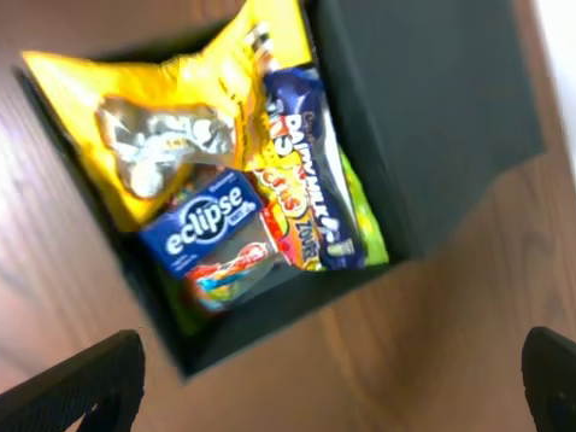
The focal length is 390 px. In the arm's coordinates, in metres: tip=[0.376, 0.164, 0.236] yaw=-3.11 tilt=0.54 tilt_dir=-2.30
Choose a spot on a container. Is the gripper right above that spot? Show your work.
Container: at (188, 351)
Spot straight below the gripper: (223, 253)
Gap right in the picture ~ -0.024 m
Gap up in the picture ~ -0.068 m
Picture right, in the arm's axes = (cos(yaw), sin(yaw)) = (cos(-3.11), sin(-3.11)) = (-1.000, -0.032)
Picture up, in the arm's axes = (-sin(yaw), cos(yaw)) = (0.032, -1.000)
Move = gap right * picture right + gap up * picture up = -0.024 * (-1.000, -0.032) + (-0.068) * (0.032, -1.000) = (0.022, 0.069) m
Target = tip + move = (0.376, 0.164) + (0.022, 0.069) = (0.398, 0.233) m
Length of the move = sqrt(0.022**2 + 0.069**2) = 0.072 m
Lined up (within 0.02 m)? 0.072 >= 0.02, so no
